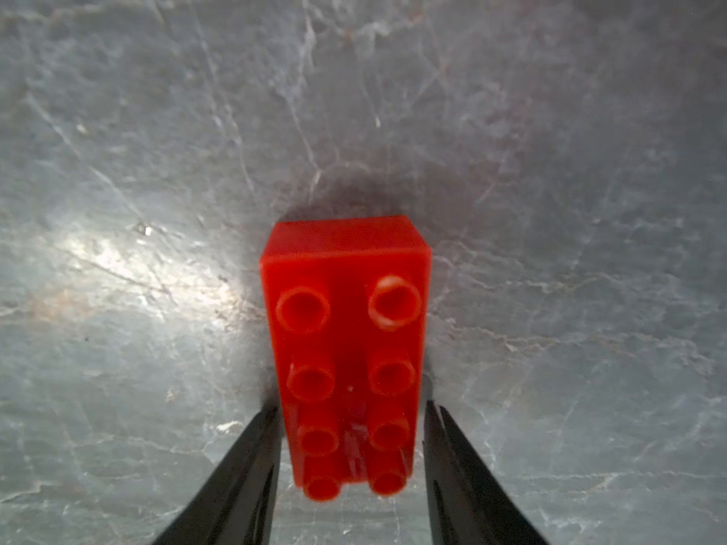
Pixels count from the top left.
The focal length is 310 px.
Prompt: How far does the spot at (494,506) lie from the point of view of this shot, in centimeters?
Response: 6.3 cm or so.

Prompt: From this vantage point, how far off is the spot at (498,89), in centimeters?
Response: It's about 6.5 cm away.

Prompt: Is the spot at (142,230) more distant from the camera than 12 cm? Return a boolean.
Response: False

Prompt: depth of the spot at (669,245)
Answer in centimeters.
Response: Close to 8.7 cm.

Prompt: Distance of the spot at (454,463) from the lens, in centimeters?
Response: Maybe 7.4 cm.

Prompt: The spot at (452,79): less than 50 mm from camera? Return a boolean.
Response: False

